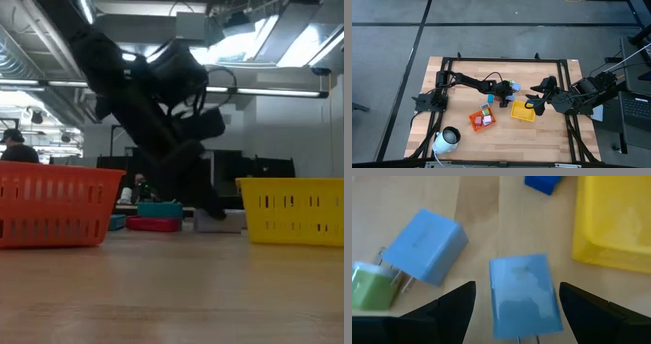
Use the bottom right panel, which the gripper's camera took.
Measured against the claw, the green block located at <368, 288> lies left.
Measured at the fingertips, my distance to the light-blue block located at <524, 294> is 0.5 in.
